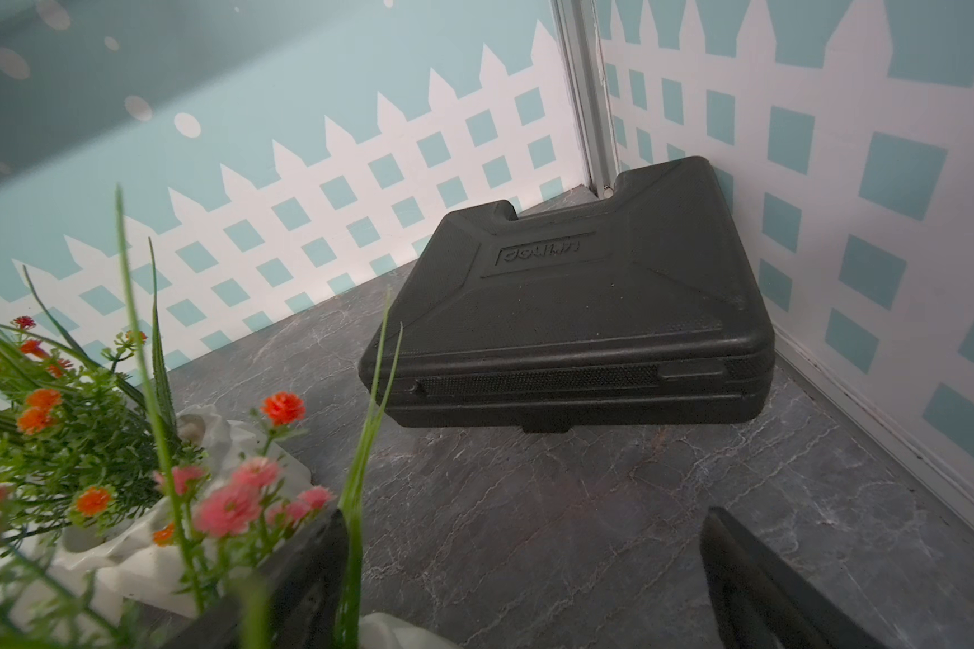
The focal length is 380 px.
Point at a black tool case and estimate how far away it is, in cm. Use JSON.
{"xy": [578, 314], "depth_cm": 20.2}
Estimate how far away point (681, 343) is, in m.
0.170
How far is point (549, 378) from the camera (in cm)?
19.5
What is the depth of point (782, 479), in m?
0.175
